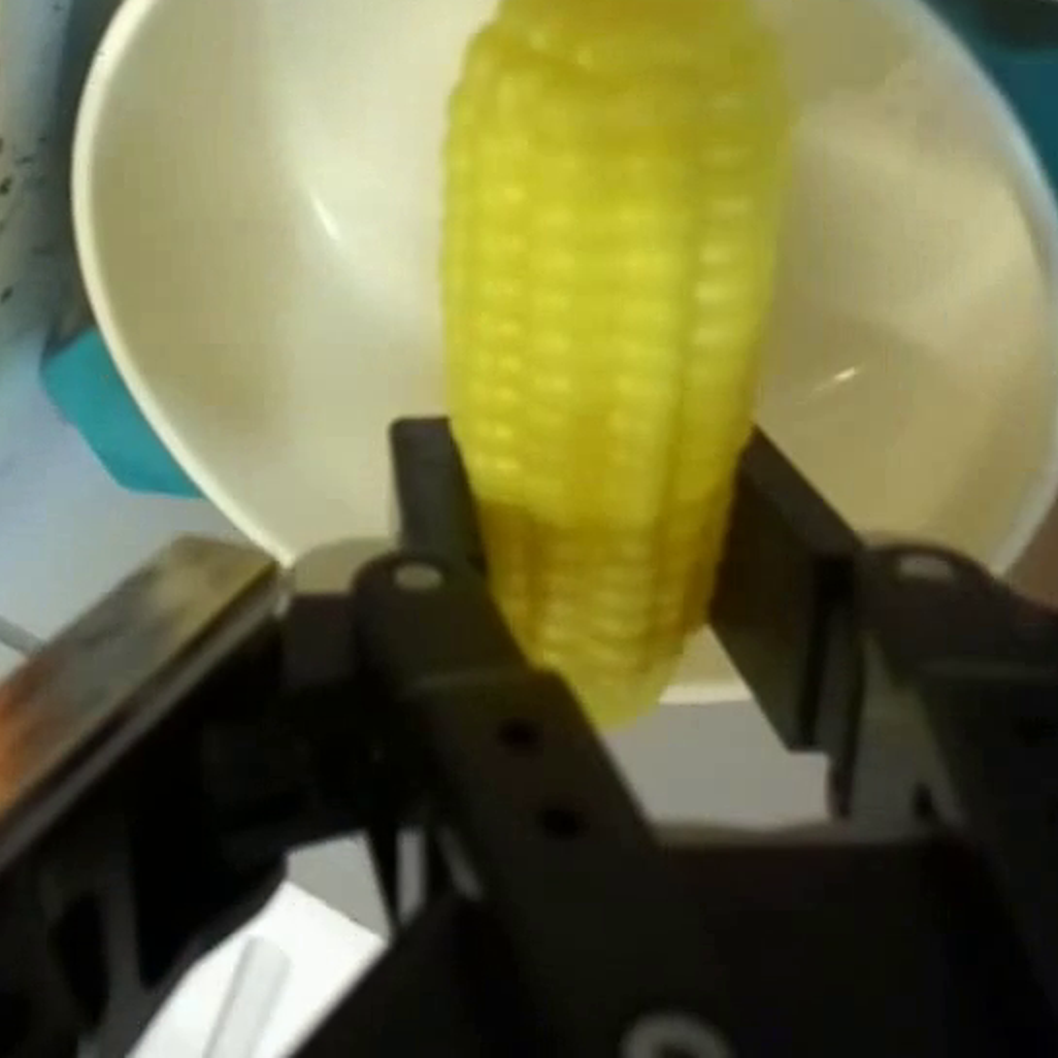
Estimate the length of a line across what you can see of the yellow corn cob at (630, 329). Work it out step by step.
Physical size ≈ 3.3 cm
Edges: (443, 311), (762, 342)
Apparent size = √((762 - 443)² + (342 - 311)²) = 321 px
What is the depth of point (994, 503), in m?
0.16
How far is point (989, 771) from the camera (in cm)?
9.1
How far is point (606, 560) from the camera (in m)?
0.15
